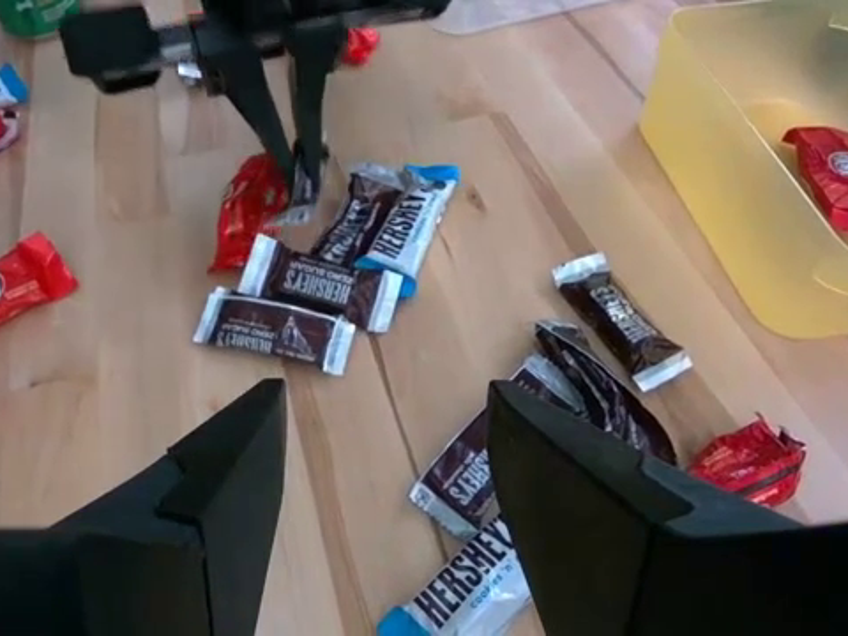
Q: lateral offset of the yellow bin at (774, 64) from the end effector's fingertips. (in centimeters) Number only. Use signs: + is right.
24.9
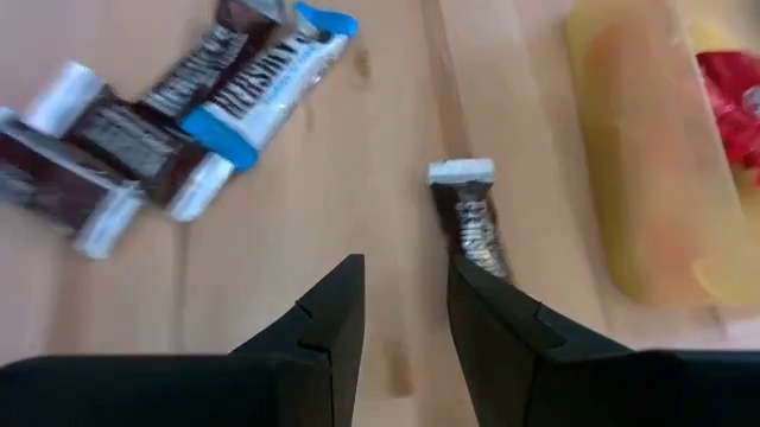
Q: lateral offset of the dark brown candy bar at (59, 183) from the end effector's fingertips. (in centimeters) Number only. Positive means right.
-13.2
